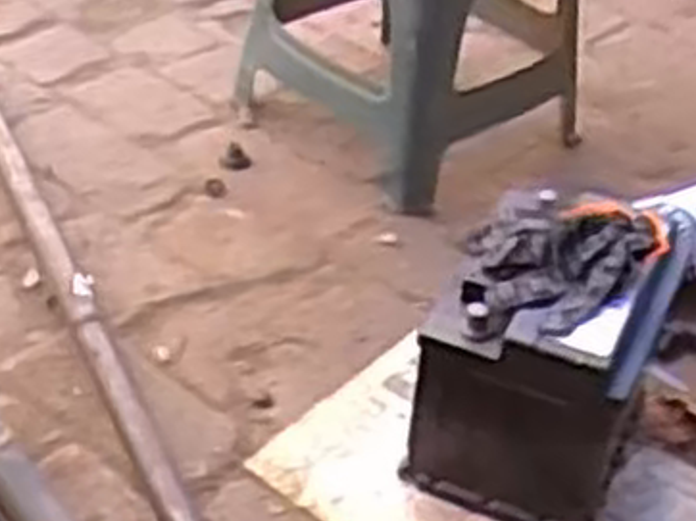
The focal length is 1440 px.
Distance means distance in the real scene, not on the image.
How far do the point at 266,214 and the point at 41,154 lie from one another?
252mm

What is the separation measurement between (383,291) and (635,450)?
290 millimetres

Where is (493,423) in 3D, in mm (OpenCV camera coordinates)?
(113, 127, 1111)

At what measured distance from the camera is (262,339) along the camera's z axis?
1.316 meters

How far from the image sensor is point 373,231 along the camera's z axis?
143.7cm

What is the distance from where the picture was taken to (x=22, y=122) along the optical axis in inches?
60.81

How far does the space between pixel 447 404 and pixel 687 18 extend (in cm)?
84.3

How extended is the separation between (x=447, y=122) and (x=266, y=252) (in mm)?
224

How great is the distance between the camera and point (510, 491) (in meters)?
1.149

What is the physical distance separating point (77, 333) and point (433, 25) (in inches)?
17.46

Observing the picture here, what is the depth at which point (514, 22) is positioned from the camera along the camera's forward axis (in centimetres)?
150.3

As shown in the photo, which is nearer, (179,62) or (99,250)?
(99,250)

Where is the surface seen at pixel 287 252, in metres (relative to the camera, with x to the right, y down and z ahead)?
(-0.058, -0.007, 1.395)

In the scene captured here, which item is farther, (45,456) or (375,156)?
(375,156)

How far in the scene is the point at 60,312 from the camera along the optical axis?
4.267ft

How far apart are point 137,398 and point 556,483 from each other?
35.3 cm

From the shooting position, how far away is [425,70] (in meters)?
1.397

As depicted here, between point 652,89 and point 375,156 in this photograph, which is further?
point 652,89

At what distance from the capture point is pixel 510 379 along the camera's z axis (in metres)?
1.076

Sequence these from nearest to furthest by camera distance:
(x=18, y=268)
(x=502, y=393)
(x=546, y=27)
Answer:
(x=502, y=393), (x=18, y=268), (x=546, y=27)

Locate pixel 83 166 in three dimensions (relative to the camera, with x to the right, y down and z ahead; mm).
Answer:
(-268, -95, 1473)

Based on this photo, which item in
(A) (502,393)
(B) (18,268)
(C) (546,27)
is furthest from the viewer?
(C) (546,27)

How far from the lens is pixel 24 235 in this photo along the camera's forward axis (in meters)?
1.383
